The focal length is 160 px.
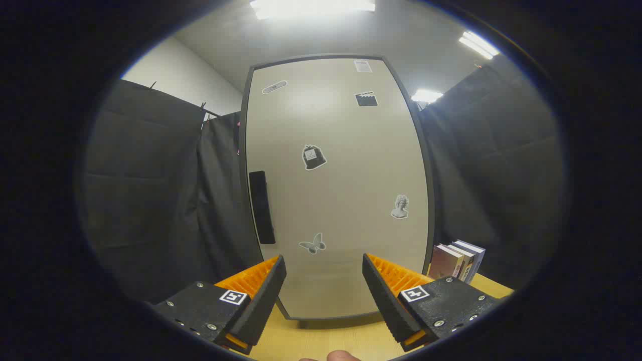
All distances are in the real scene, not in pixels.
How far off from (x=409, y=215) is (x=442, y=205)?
37.01 inches

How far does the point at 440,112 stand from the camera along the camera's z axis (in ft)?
2.82

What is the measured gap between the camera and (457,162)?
0.81 m

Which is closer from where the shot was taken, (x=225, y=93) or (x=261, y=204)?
(x=261, y=204)

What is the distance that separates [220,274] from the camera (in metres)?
0.76

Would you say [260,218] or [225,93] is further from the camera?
[225,93]

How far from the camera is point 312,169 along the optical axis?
262 millimetres

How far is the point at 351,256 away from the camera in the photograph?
0.25 m

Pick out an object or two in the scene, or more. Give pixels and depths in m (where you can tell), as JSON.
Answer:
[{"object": "black vertical handle", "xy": [261, 206], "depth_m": 0.258}, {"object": "tall beige cabinet", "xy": [336, 190], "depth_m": 0.260}, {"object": "wooden table", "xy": [321, 341]}]

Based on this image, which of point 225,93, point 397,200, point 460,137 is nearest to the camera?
point 397,200

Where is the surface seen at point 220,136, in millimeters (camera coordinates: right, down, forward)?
(-782, -435, 989)

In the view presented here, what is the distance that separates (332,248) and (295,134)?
230 mm

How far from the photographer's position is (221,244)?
0.81m

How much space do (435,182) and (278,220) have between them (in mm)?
1121

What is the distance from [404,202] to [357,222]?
0.09 meters

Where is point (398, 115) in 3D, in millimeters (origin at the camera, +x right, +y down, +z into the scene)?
(135, -153, 259)

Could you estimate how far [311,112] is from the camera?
0.27 meters

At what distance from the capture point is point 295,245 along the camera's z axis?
257 millimetres
